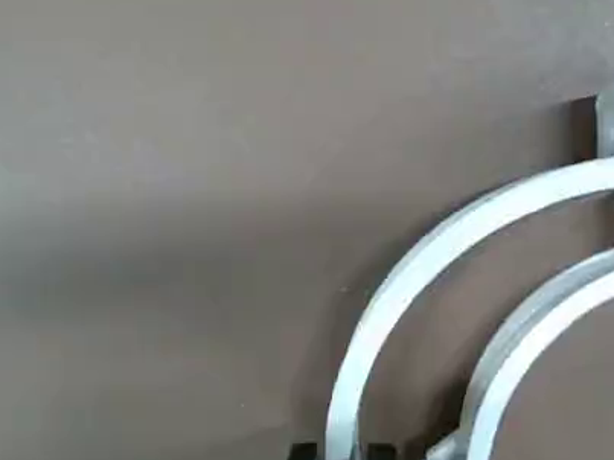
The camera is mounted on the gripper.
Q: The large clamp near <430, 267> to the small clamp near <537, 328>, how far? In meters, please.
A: Roughly 0.032 m.
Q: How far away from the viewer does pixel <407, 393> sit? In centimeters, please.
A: 16.5 cm.
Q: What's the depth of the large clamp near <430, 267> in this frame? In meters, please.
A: It's 0.145 m away.
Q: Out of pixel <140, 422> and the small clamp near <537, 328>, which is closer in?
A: It looks like the small clamp near <537, 328> is nearer.
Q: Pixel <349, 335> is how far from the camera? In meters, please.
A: The camera is 0.169 m from pixel <349, 335>.
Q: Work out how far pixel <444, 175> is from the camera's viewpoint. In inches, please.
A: About 6.3 in from the camera.
